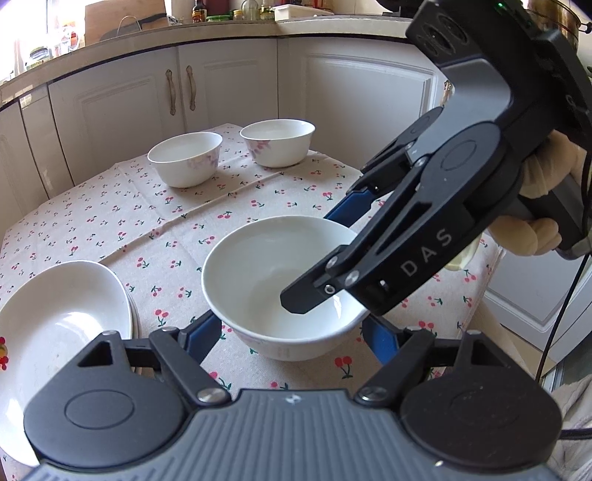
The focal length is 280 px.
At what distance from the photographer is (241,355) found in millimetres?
177

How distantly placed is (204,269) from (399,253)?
0.11 meters

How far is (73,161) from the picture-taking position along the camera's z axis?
1.749ft

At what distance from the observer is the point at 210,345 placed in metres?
0.12

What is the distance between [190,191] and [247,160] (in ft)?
0.35

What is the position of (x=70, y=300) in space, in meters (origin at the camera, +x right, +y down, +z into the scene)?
(-0.200, 0.047, 0.185)

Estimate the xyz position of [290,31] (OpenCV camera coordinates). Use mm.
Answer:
(-11, -676, 665)

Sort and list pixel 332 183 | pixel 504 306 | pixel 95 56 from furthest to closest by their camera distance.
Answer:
pixel 504 306 > pixel 95 56 > pixel 332 183

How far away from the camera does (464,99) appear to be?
0.337 ft

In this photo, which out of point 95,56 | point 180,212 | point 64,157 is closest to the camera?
point 180,212

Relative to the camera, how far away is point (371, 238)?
4.16 inches

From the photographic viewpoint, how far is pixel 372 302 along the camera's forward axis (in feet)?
0.31

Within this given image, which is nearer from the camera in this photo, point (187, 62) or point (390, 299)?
point (390, 299)

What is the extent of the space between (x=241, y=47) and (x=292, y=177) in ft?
2.15

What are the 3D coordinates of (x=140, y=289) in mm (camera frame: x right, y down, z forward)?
(-143, 38, 226)

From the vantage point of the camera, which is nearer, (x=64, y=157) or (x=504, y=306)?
(x=64, y=157)

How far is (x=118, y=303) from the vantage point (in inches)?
6.75

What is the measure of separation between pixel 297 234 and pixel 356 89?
2.252 feet

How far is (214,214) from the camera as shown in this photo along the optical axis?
0.31 meters

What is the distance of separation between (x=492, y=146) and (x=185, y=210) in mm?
320

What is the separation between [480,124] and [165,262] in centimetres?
26.9

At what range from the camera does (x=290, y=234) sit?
203mm

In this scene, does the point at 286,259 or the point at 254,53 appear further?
the point at 254,53
